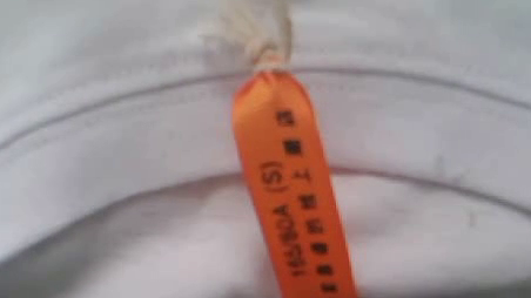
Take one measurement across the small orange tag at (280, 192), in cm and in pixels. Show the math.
Physical size ≈ 1.4 cm
Edges: (253, 200), (330, 180)
Apparent size = √((330 − 253)² + (200 − 180)²) = 80 px
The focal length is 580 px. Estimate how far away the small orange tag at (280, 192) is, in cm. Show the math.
Distance from the camera = focal length × physical size ÷ apparent size = 580 × 1.4 ÷ 80 = 10.2 cm
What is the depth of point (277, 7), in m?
0.10
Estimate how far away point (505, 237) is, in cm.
11.6
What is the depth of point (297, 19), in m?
0.11
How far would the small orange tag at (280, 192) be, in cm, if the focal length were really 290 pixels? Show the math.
Distance from the camera = focal length × physical size ÷ apparent size = 290 × 1.4 ÷ 80 = 5.1 cm
